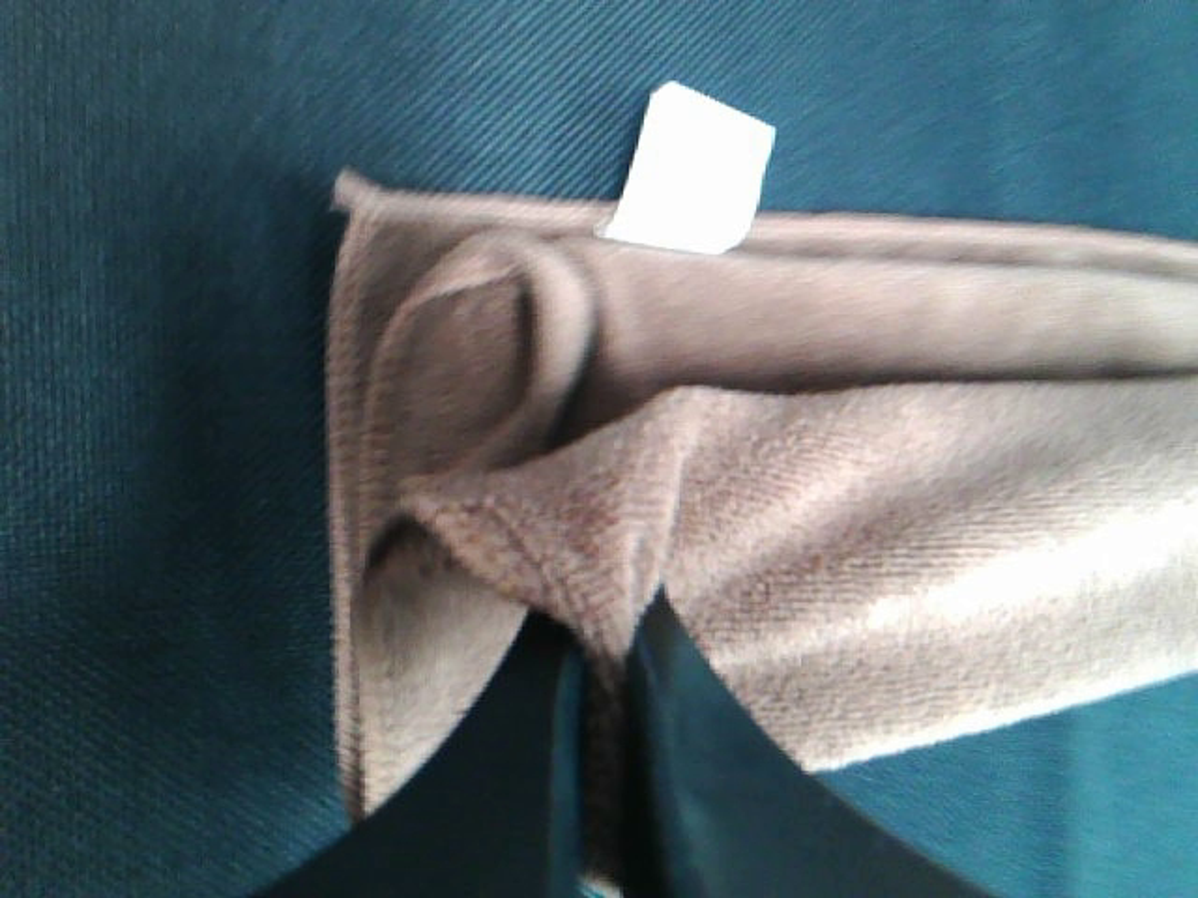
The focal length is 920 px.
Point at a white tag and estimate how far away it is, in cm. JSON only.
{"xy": [687, 169], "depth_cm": 17.9}
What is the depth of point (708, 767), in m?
0.076
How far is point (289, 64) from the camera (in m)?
0.149
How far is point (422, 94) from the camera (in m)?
0.158
